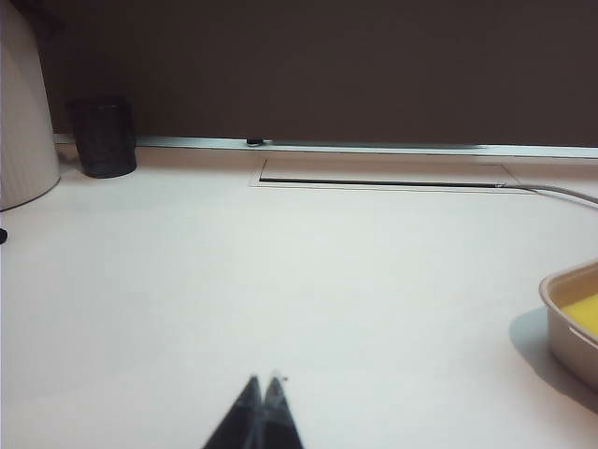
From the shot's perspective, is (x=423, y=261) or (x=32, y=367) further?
(x=423, y=261)

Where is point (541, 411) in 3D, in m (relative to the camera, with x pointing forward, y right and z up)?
(0.276, 0.152, -0.120)

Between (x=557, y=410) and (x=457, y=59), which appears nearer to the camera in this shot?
(x=557, y=410)

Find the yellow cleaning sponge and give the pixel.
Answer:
[584,313]

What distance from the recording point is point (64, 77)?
66.0 cm

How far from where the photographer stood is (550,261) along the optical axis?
43.5cm

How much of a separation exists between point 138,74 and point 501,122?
0.571 meters

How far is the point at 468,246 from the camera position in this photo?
45.6 centimetres

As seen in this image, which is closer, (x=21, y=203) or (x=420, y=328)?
(x=420, y=328)

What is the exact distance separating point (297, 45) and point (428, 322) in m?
0.456

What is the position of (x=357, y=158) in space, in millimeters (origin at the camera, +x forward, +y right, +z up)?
(694, 83, 110)

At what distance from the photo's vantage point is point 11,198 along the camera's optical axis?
1.679 feet

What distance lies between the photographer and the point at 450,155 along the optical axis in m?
0.713

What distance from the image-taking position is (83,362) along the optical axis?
305 millimetres

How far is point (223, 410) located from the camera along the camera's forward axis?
27.3 centimetres

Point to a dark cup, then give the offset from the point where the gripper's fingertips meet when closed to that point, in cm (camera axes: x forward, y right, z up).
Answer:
[104, 137], offset (48.4, -26.6, 15.7)

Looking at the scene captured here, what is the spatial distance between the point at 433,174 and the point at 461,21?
0.711ft

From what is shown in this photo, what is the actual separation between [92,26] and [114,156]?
0.200 m

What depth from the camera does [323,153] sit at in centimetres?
70.9
